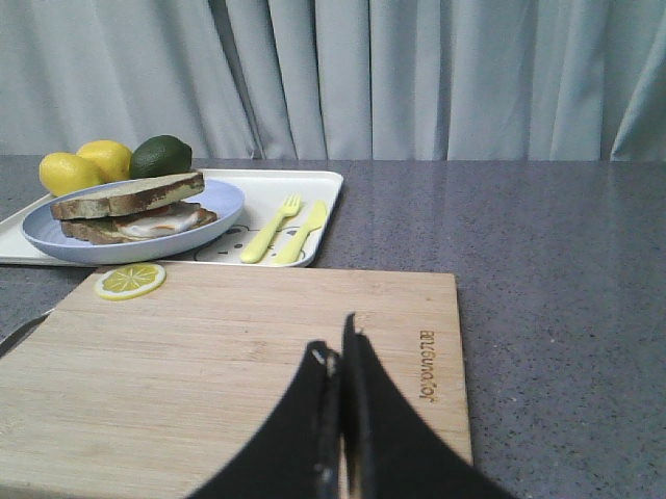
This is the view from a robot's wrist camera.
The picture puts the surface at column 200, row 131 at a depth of 818 millimetres.
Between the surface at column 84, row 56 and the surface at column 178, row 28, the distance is 162 millimetres.
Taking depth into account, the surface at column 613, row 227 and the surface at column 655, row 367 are 229 millimetres apart.
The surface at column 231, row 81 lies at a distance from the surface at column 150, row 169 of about 183 millimetres.
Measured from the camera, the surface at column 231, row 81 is 747 millimetres away.
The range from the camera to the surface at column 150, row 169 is 669 millimetres.
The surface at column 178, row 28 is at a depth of 744 millimetres.
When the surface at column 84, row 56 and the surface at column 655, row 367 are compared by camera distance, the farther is the surface at column 84, row 56.
